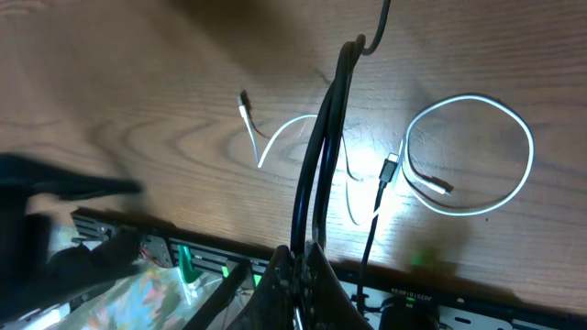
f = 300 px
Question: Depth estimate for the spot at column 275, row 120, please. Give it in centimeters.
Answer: 36.6 cm

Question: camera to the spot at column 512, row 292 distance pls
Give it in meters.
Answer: 0.323 m

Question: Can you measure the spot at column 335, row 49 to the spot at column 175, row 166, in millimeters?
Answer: 312 mm

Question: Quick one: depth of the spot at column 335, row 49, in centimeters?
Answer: 30.4 cm

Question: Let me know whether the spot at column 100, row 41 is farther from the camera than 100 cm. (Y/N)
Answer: N

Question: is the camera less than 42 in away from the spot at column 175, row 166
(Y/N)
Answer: Y

